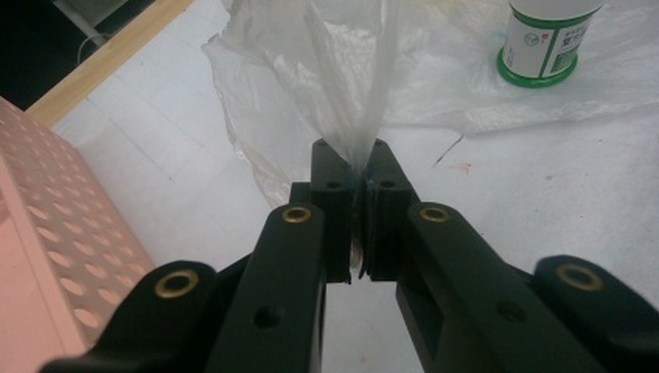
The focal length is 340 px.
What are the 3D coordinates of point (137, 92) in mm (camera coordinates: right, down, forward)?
(-160, -79, 278)

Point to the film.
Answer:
(348, 100)

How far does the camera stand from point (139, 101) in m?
0.272

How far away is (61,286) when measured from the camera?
0.103m

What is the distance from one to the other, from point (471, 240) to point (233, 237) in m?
0.147

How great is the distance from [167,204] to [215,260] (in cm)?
5.7

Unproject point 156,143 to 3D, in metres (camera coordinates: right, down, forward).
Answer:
(-0.126, -0.032, 0.243)

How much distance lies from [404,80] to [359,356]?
0.155m

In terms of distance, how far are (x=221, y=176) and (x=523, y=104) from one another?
0.585 feet

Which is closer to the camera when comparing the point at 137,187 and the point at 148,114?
the point at 137,187

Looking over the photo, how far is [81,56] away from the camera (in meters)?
1.351

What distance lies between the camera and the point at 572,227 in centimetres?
14.6

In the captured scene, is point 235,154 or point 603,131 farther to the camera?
point 235,154

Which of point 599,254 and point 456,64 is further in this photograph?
point 456,64

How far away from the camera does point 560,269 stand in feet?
0.205

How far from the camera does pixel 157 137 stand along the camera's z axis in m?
0.246

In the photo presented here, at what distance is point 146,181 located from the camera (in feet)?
0.751

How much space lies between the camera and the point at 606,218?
0.472ft
